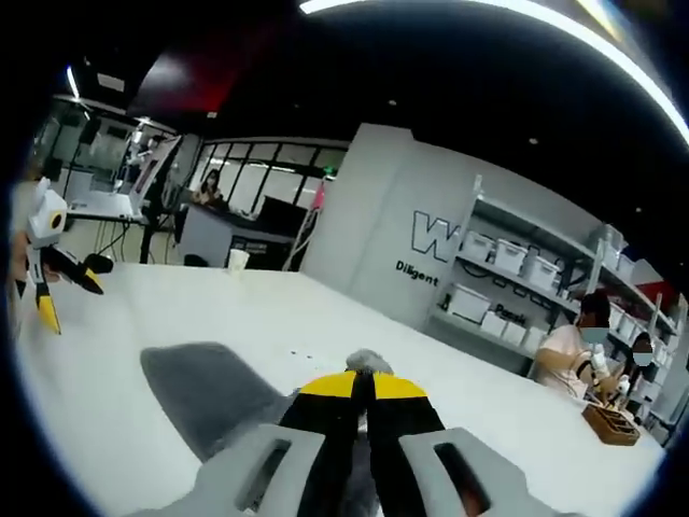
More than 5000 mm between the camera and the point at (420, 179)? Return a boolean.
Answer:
False
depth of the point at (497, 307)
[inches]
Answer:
87.3 in
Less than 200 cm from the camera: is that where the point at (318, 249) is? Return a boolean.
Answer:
False
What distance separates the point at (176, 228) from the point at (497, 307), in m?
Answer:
4.329 m
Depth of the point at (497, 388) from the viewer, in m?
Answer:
0.584 m
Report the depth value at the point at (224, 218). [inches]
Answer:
84.1 in
